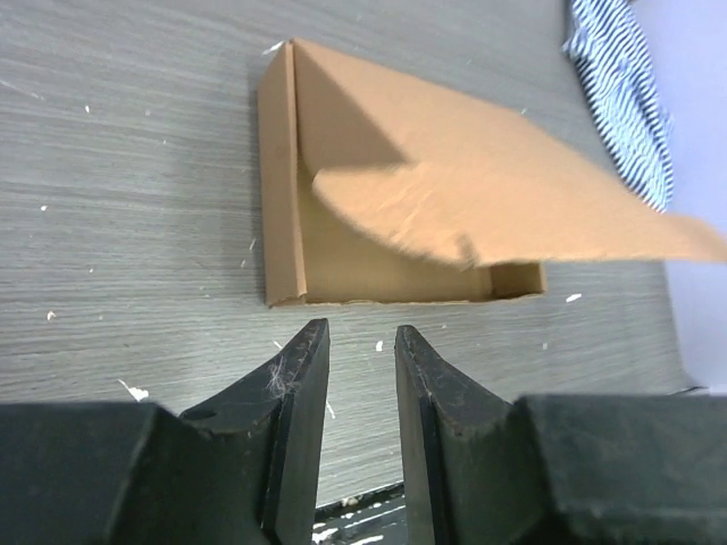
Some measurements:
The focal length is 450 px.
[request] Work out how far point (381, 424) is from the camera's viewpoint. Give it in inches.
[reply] 14.7 in.
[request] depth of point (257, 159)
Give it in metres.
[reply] It's roughly 0.351 m from the lens.
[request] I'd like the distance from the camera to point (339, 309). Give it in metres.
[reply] That's 0.370 m.
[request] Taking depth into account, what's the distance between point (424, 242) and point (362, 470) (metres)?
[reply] Roughly 0.254 m in a straight line.
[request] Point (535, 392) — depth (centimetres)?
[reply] 48.9 cm, roughly.
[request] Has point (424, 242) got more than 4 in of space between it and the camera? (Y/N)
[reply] Y
